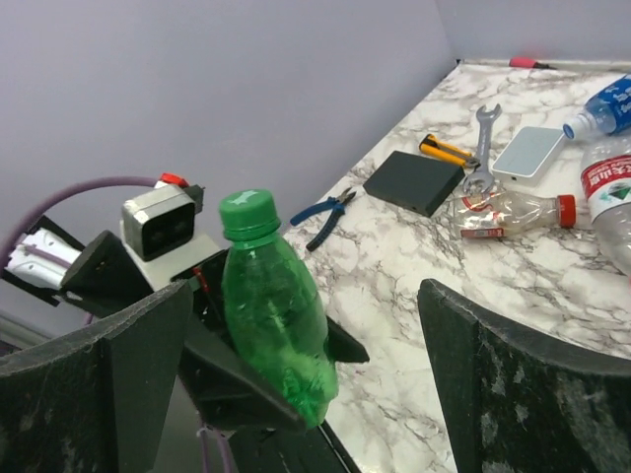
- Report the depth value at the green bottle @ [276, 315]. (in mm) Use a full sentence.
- The estimated depth of the green bottle @ [276, 315] from the camera is 209 mm.
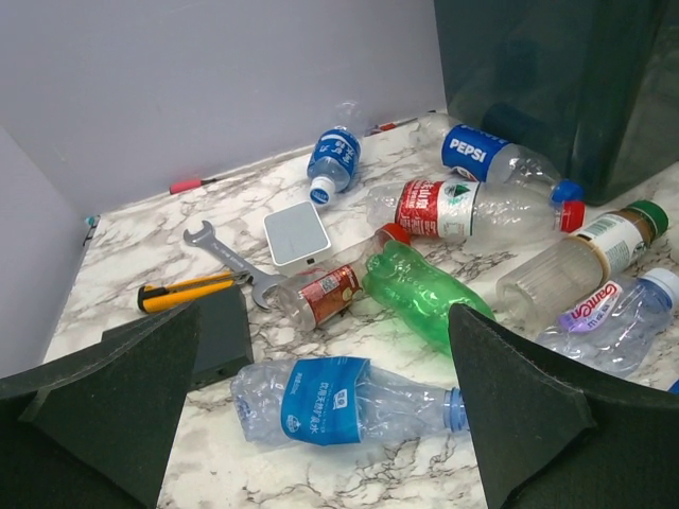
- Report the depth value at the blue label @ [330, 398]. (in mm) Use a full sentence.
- The estimated depth of the blue label @ [330, 398] from the camera is 327 mm.
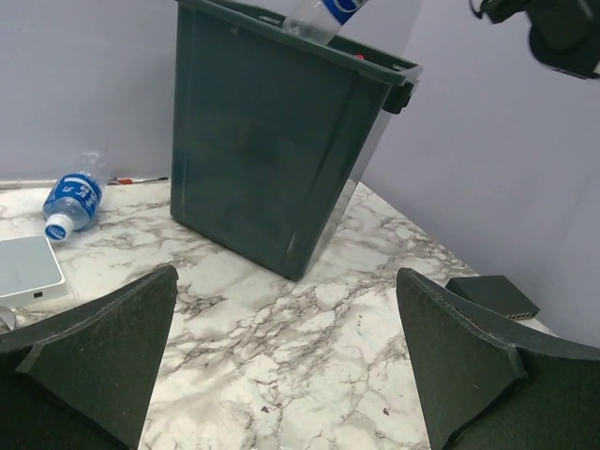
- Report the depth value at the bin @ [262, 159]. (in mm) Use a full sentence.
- The estimated depth of the bin @ [262, 159] from the camera is 500 mm.
